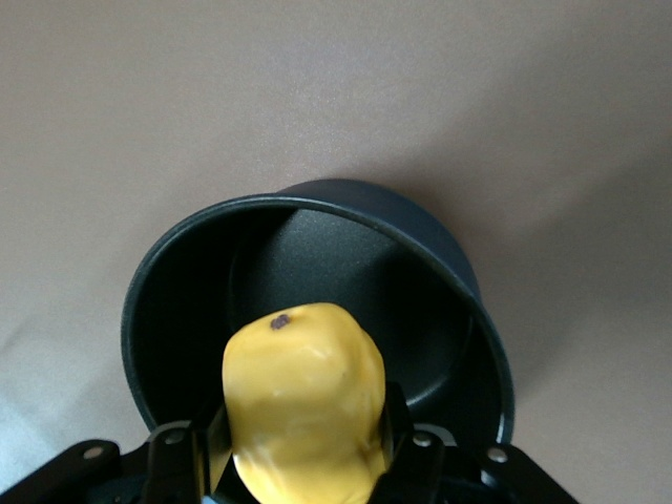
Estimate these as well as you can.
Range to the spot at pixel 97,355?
31.8 centimeters.
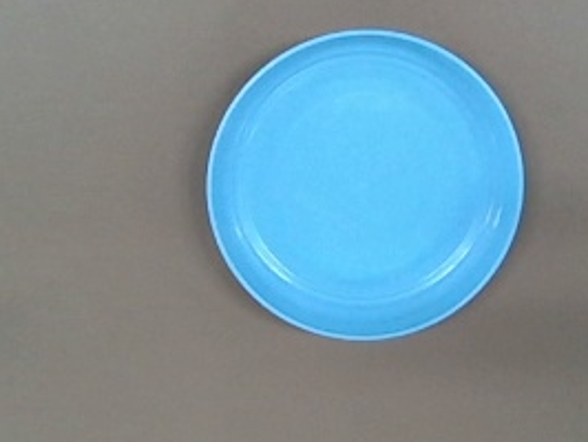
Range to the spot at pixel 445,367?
57.9 centimeters.
